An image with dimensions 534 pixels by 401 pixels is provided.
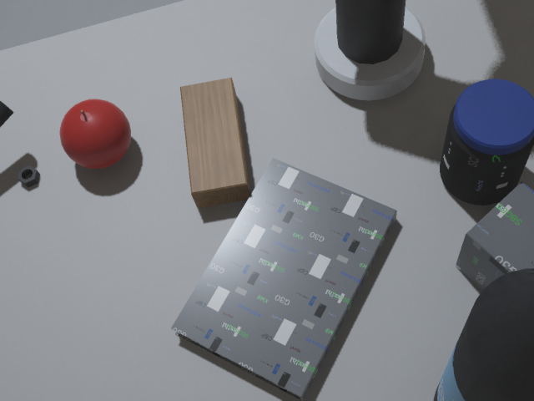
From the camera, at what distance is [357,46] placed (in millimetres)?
760

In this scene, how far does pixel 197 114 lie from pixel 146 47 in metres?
0.145

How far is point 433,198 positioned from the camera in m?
0.744

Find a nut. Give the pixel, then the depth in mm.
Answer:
(25, 173), 805 mm

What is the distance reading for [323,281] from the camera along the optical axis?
69.8cm

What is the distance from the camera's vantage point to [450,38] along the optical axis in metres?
0.827

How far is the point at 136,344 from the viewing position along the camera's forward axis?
0.711 metres

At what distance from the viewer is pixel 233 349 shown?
67.8cm

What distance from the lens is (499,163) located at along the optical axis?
2.141 ft

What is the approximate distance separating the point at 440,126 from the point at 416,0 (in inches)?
6.75

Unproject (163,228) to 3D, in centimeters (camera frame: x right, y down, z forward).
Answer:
(-10.7, 2.9, 76.2)

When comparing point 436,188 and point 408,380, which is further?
point 436,188

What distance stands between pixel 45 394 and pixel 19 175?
0.782 feet

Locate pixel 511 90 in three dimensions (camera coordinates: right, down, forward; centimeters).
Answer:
(21.7, -9.7, 65.8)

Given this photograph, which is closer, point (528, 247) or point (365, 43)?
point (528, 247)

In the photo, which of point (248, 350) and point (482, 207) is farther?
point (482, 207)

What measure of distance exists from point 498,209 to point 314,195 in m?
0.180

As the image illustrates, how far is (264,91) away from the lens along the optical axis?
824mm

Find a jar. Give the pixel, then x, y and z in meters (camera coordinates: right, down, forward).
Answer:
(487, 141), at (0.190, -0.051, 0.638)
